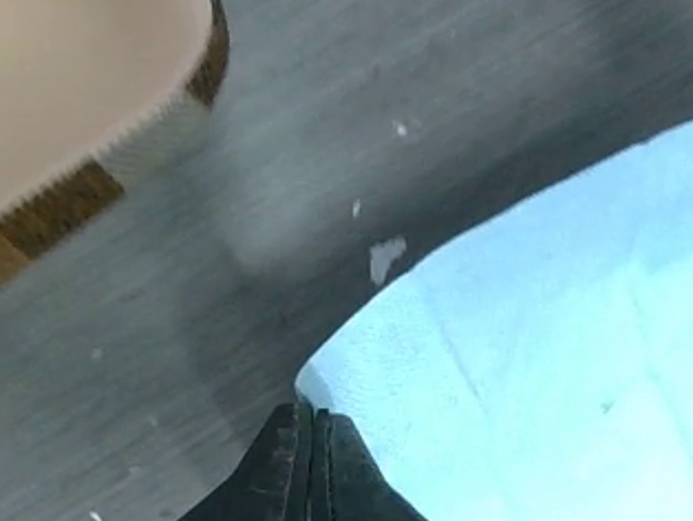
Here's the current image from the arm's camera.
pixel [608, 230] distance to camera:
7.2 in
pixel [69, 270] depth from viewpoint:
6.7 in
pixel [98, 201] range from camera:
4.7 in
